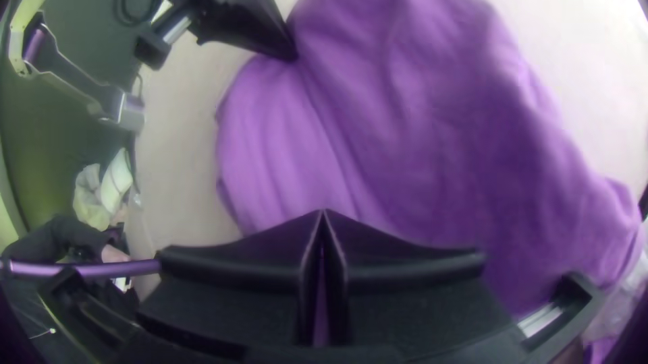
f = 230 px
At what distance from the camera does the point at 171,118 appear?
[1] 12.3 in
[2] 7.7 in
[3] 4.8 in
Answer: 1
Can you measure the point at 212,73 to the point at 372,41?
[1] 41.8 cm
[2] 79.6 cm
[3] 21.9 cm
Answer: 3
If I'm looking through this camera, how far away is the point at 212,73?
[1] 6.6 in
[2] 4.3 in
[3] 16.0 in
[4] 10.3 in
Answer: 4
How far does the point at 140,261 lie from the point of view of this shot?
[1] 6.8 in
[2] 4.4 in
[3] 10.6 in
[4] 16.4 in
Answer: 3
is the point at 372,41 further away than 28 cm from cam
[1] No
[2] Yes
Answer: 1
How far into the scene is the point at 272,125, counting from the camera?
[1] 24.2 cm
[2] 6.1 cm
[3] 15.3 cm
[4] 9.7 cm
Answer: 3
